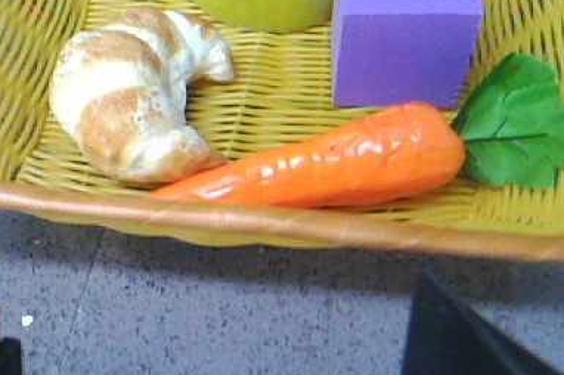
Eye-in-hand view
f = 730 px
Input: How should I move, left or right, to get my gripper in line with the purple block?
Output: right
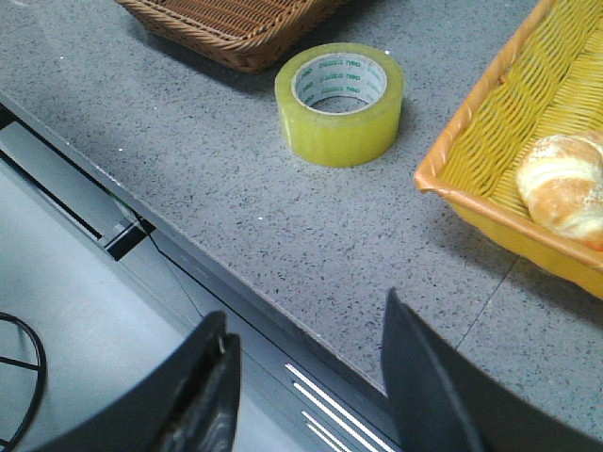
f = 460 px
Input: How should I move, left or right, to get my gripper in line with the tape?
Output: right
